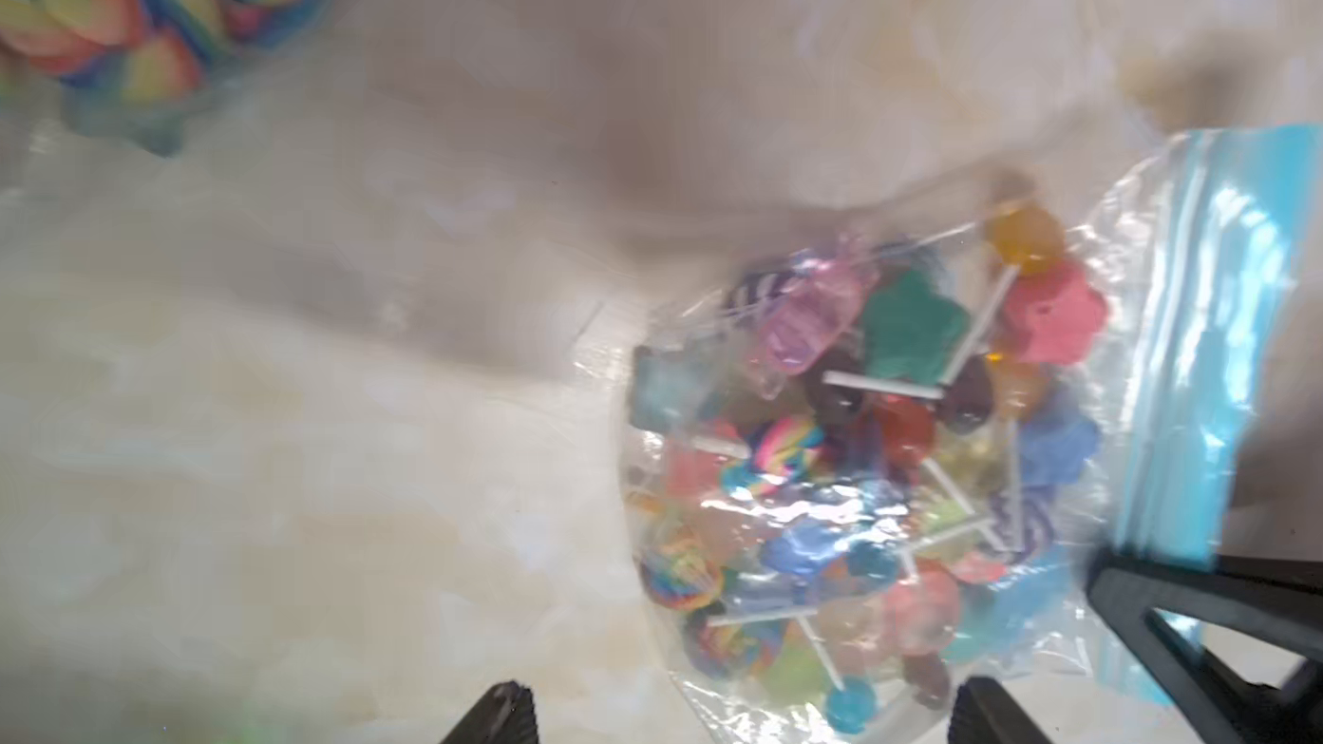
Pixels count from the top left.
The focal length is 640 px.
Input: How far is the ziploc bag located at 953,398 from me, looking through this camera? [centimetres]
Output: about 13.6 centimeters
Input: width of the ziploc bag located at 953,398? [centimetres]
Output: about 15.4 centimeters
